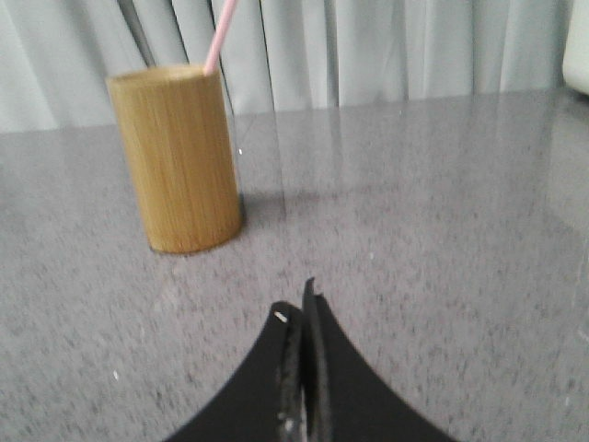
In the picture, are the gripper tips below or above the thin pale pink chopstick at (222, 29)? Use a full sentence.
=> In the picture, the gripper tips are below the thin pale pink chopstick at (222, 29).
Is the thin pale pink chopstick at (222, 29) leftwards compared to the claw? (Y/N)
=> Y
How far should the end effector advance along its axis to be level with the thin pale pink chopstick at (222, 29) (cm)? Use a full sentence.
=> The approach-axis offset between the TCP and the thin pale pink chopstick at (222, 29) is 25 centimeters.
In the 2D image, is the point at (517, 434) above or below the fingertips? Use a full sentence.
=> The point at (517, 434) appears below the fingertips in the 2D image.
